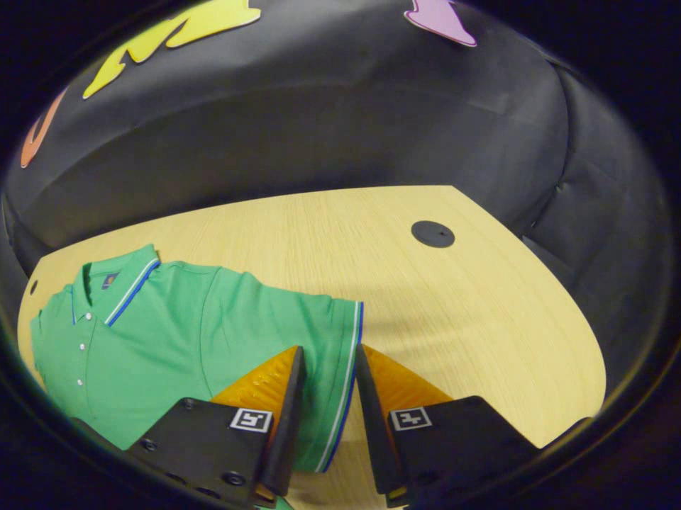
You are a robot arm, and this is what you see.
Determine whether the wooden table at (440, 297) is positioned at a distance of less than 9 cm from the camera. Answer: No
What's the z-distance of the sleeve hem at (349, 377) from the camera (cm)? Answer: 12.8 cm
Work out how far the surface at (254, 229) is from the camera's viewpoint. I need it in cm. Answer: 25.3 cm
